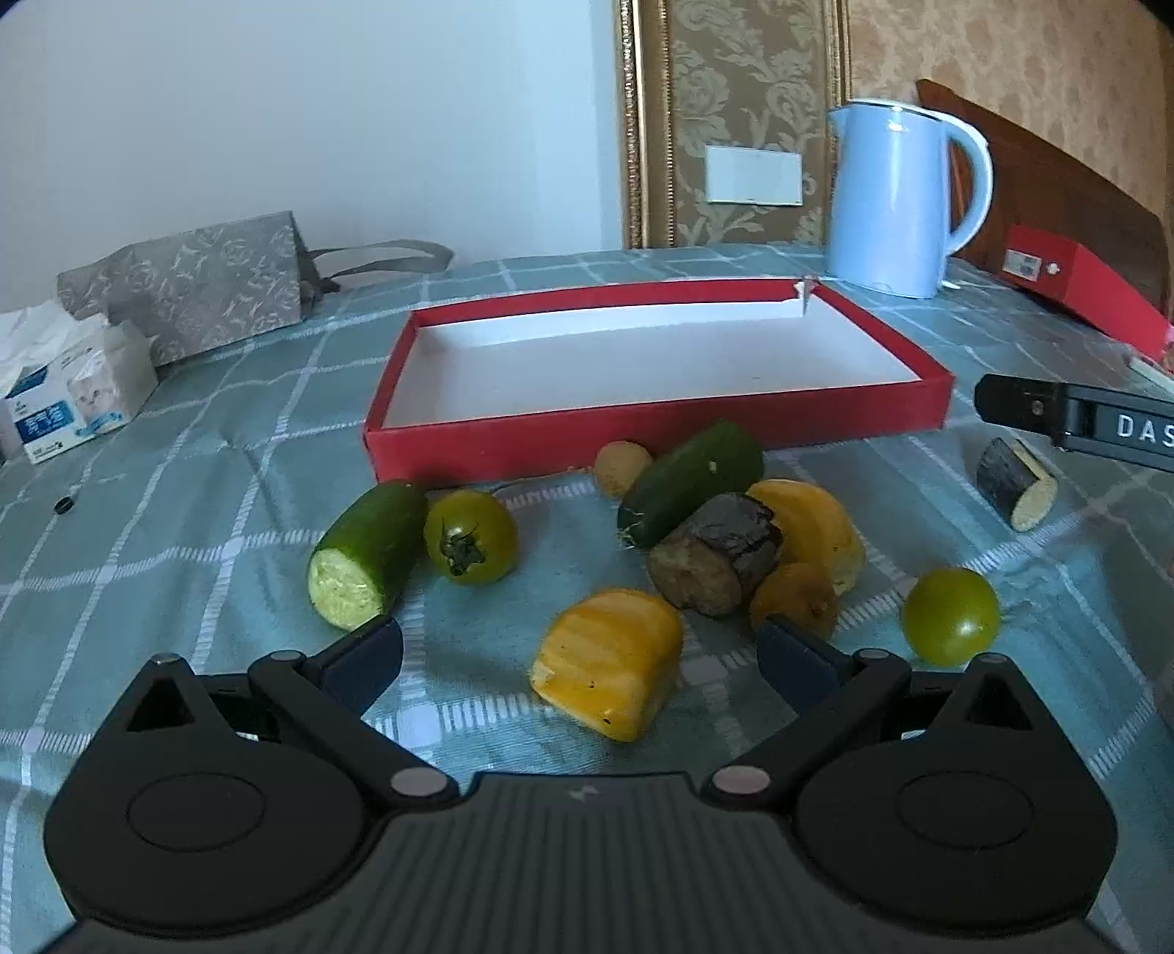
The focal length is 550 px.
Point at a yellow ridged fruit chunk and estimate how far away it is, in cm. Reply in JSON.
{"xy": [608, 672], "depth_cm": 14.0}
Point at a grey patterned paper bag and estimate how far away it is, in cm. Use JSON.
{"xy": [191, 293], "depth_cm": 41.8}
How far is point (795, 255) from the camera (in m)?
0.651
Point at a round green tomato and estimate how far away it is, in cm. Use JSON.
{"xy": [469, 535], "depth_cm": 18.3}
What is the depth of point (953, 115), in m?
0.694
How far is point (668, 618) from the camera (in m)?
0.156
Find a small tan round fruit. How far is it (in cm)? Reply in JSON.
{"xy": [622, 467], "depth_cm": 22.7}
